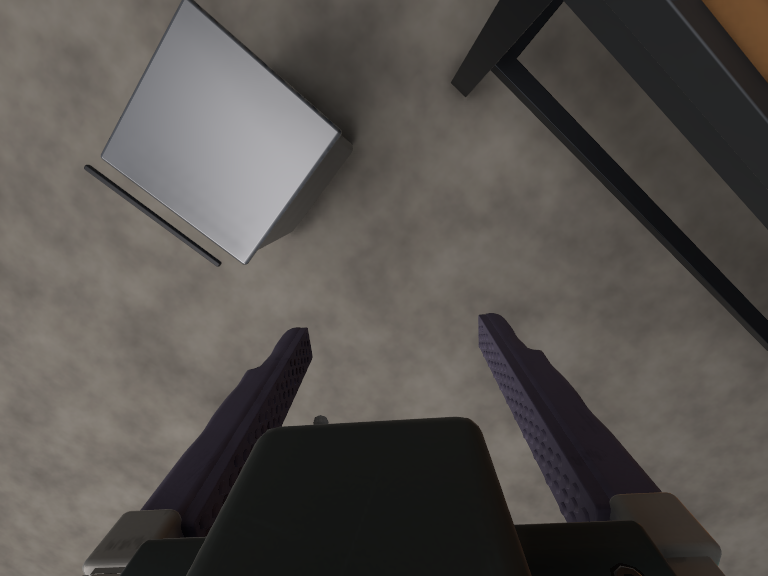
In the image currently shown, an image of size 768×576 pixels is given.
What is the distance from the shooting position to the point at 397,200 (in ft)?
3.545

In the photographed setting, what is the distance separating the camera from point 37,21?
96.1 centimetres

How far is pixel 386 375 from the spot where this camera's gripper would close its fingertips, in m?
1.146

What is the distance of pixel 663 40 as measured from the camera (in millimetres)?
294

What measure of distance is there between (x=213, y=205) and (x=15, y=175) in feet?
2.962

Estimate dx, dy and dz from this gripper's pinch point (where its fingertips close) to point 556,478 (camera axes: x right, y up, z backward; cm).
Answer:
(3.7, -2.3, 8.3)

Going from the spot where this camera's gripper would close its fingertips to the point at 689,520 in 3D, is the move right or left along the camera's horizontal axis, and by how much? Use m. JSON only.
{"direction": "right", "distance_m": 0.050}

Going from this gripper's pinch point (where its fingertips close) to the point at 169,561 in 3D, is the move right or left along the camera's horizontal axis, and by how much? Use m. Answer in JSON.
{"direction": "left", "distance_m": 0.038}

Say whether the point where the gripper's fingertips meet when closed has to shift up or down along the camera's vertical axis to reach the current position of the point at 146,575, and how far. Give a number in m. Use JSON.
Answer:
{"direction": "down", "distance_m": 0.020}

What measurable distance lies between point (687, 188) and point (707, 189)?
0.197 ft

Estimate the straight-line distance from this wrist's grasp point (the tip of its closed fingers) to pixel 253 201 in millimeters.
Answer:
654

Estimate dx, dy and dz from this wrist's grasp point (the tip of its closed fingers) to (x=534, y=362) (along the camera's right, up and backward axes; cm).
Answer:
(4.7, -0.2, 5.0)

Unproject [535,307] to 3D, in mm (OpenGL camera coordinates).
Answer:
(517, -66, -1175)

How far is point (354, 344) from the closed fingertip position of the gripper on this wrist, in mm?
1092

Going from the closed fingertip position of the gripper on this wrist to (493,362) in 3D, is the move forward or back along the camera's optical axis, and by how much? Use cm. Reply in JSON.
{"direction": "back", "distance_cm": 3.0}

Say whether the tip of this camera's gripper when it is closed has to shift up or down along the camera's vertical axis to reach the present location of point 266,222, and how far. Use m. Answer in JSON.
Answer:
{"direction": "up", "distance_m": 0.163}

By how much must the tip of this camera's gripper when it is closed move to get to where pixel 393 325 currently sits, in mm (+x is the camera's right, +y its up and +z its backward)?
(29, -108, -1044)

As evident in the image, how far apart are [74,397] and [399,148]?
5.059 feet

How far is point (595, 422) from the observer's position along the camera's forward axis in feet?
0.288

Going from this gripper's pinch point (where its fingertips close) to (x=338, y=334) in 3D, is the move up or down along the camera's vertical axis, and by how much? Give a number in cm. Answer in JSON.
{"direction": "down", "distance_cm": 14.2}
